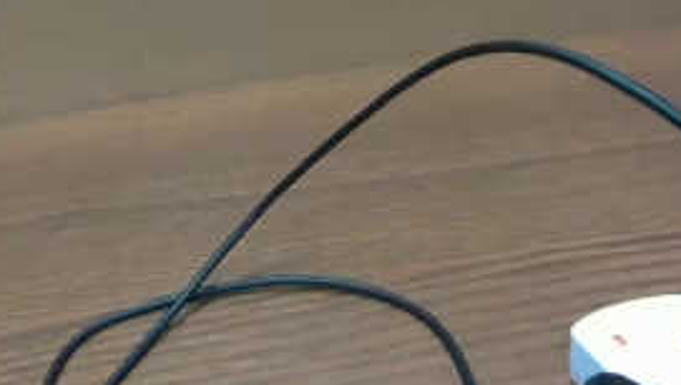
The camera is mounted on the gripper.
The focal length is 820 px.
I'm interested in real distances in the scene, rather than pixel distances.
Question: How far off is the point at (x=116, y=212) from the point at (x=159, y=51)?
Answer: I get 17 centimeters.

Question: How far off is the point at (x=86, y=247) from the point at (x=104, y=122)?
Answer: I get 16 centimeters.

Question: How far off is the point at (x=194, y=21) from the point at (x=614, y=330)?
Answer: I get 38 centimeters.

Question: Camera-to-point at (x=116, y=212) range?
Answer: Maybe 48 centimeters.

